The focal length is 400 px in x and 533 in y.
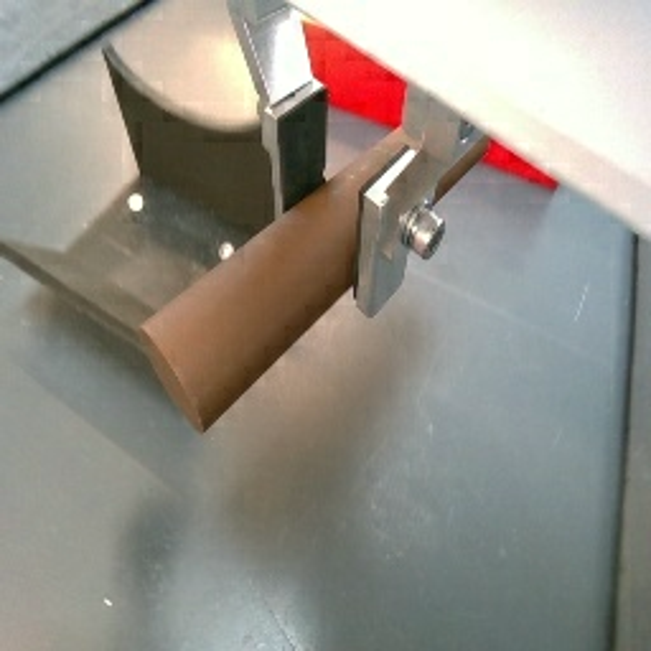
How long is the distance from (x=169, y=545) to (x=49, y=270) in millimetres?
124

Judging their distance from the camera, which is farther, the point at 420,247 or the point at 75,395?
the point at 75,395

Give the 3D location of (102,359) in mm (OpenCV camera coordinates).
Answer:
(-122, 15, 224)

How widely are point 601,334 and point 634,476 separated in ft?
0.24

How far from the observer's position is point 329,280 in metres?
0.13

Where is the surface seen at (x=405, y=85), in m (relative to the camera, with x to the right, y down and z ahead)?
(0.068, -0.139, 0.305)

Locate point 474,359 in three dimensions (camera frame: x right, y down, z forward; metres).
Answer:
(0.089, 0.015, 0.225)

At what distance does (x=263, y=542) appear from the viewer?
17.9 centimetres

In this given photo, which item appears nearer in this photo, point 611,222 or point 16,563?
point 16,563

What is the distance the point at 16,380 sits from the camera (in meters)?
0.22

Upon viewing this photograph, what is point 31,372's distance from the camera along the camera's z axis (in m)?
0.22

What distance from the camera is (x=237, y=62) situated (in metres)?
0.38

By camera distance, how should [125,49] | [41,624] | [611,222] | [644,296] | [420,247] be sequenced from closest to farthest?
[420,247] → [41,624] → [644,296] → [611,222] → [125,49]

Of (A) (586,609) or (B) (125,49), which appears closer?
(A) (586,609)

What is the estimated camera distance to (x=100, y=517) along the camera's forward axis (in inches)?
7.24

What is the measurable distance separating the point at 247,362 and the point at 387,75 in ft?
0.85

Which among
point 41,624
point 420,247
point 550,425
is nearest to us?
point 420,247

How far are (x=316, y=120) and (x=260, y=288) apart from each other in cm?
5.1

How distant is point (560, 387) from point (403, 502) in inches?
4.11

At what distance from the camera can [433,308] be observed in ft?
0.79

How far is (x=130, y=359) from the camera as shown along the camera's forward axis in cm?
22.4

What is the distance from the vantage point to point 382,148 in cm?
15.6

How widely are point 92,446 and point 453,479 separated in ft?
0.59
